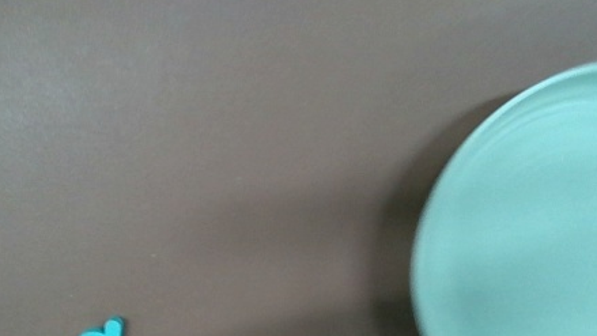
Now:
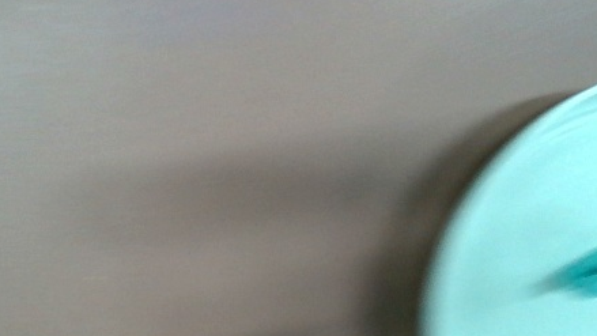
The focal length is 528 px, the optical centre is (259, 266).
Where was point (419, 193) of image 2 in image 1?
[402, 184]
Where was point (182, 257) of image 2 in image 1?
[216, 245]
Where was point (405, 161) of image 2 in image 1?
[387, 159]
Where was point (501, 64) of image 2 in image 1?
[461, 75]
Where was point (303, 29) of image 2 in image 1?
[296, 65]
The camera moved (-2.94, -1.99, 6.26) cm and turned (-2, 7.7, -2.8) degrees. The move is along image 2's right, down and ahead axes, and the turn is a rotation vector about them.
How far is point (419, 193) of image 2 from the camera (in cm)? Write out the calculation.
In image 1: (402, 184)
Lens distortion: small
With the camera's turn undone = (402, 184) rotated by (2, -7.7, 2.8) degrees = (333, 173)
Parallax in x = 333 - 419 = -86 px
Pixels from centre = 333 - 259 = 74 px
Depth = (focal length · move right - pixels from centre · move ahead) / parallax = (528 · (-2.94) - 74 · 6.26) / (-86) = (-1552.32 - 463.24) / (-86) = -2015.56 / (-86) = 23.4 cm
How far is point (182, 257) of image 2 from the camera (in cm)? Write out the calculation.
In image 1: (216, 245)
Lens distortion: small
With the camera's turn undone = (216, 245) rotated by (2, -7.7, 2.8) degrees = (145, 222)
Parallax in x = 145 - 182 = -37 px
Pixels from centre = 145 - 259 = -114 px
Depth = (focal length · move right - pixels from centre · move ahead) / parallax = (528 · (-2.94) - (-114) · 6.26) / (-37) = (-1552.32 - (-713.64)) / (-37) = -838.68 / (-37) = 22.7 cm
